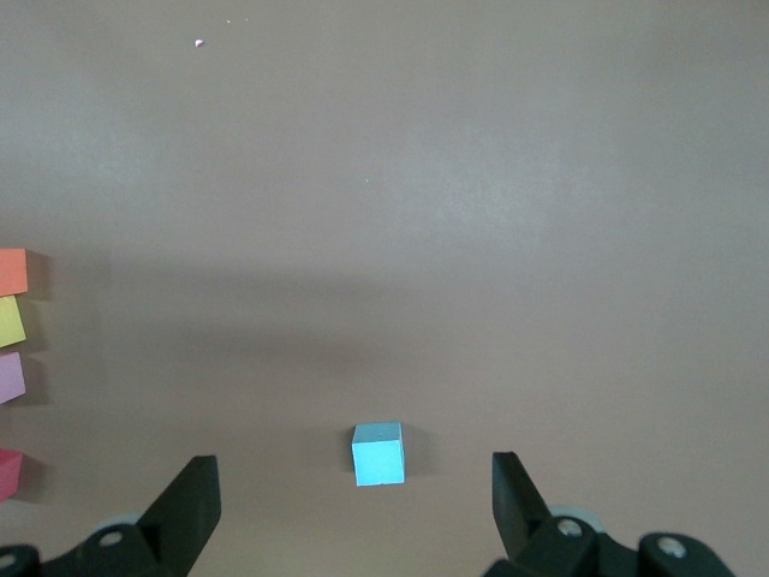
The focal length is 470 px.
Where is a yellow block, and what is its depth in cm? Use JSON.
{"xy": [12, 329], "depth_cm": 62.6}
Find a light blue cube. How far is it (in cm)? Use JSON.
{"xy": [377, 441], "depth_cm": 58.3}
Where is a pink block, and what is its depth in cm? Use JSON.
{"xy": [12, 378], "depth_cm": 63.7}
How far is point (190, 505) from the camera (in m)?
0.127
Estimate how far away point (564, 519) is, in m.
0.109
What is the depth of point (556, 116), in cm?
57.4
